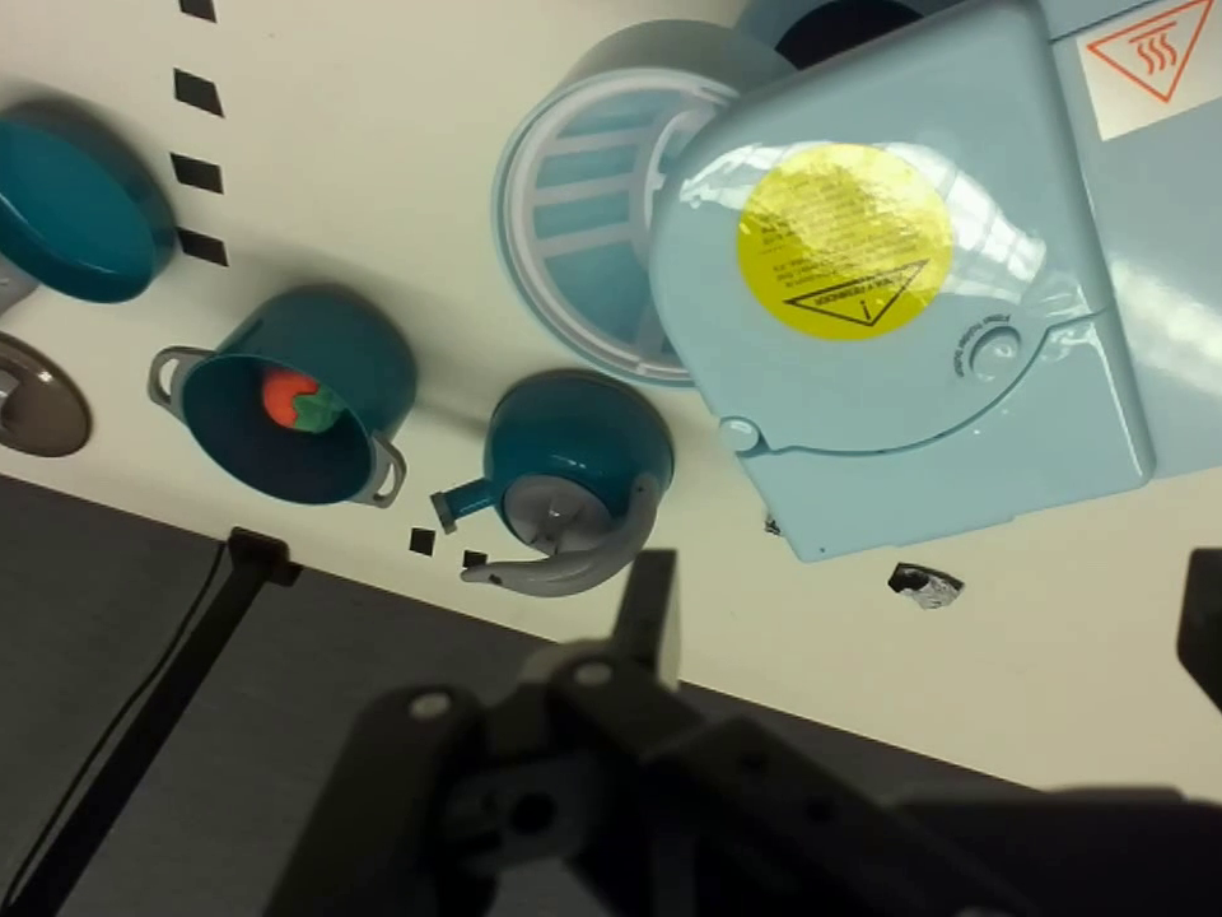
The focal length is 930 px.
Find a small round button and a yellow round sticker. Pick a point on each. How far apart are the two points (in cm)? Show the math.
Small round button: pixel (992, 361), depth ≈ 30.0 cm
Yellow round sticker: pixel (845, 243), depth ≈ 28.1 cm
Offset in the image plane ≈ 5.9 cm
Depth offset = 30.0 − 28.1 = 1.9 cm
Total distance = √(offset in the image plane² + depth offset²) = √(5.9² + 1.9²) = 6.2 cm
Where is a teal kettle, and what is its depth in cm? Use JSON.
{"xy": [573, 482], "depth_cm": 55.9}
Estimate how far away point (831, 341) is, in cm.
30.5
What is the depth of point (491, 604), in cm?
75.2
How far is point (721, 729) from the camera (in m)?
0.097
